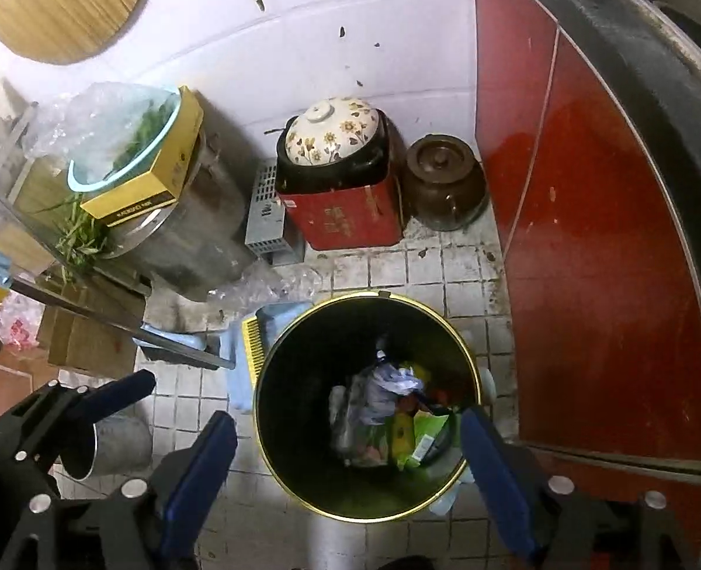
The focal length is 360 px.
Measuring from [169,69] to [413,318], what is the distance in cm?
80.9

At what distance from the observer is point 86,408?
15.6cm

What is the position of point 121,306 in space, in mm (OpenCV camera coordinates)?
(-761, 52, 1021)

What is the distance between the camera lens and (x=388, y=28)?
0.617 meters

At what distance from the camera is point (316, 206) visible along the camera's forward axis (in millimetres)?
804

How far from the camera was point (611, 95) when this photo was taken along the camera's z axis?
19.5 centimetres

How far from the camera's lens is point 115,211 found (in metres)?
0.664

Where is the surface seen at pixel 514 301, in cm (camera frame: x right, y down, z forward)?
(31.9, 2.7, 64.9)

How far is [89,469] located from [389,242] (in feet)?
3.469

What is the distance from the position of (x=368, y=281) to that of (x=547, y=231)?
0.559 metres

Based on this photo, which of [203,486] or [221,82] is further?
[221,82]

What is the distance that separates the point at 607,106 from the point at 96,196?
84.6 centimetres

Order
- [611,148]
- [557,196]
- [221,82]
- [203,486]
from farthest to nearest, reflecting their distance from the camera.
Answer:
1. [221,82]
2. [557,196]
3. [611,148]
4. [203,486]

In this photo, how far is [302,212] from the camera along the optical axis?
0.828 metres

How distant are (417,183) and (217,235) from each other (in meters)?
0.510

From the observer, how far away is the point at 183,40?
0.608 m

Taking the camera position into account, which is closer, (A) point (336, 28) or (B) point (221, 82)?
(A) point (336, 28)

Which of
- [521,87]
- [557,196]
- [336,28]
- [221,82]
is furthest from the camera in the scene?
[221,82]

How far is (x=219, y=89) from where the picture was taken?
2.495 ft

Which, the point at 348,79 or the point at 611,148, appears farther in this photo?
the point at 348,79

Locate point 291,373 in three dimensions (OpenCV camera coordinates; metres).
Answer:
(-0.073, 0.110, 0.435)

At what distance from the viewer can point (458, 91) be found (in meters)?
0.761

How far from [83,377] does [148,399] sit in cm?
41.6
